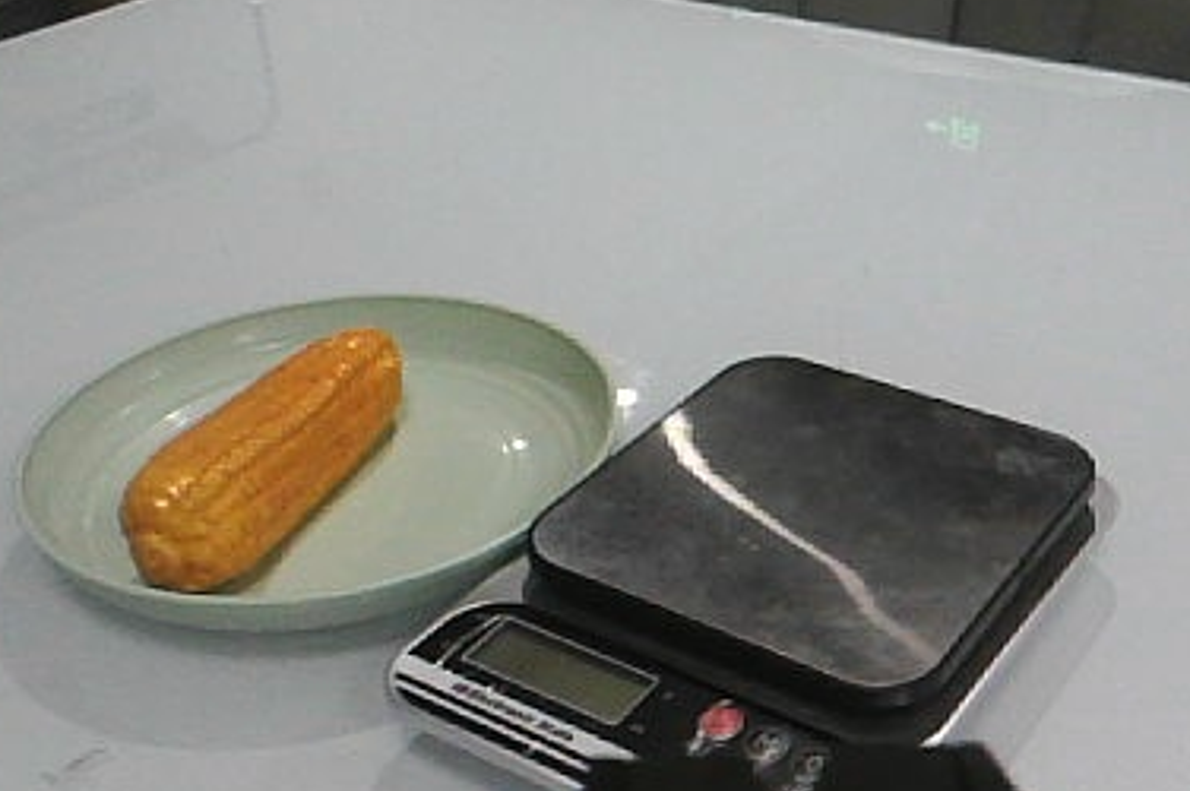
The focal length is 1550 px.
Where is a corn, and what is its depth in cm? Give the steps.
Pixel: (238, 482)
Endpoints: (229, 402), (309, 516)
Size in pixels = sqrt((309 - 229)^2 + (516 - 402)^2) = 139 px
Physical size ≈ 4.5 cm
Depth = focal length * physical size / size in pixels = 1550 * 4.5 / 139 = 50.2 cm
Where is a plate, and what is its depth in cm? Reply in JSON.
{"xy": [504, 416], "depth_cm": 57.5}
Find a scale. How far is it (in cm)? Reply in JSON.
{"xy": [795, 574], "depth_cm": 44.1}
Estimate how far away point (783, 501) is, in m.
0.471
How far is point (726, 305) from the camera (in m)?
0.669
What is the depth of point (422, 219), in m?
0.747
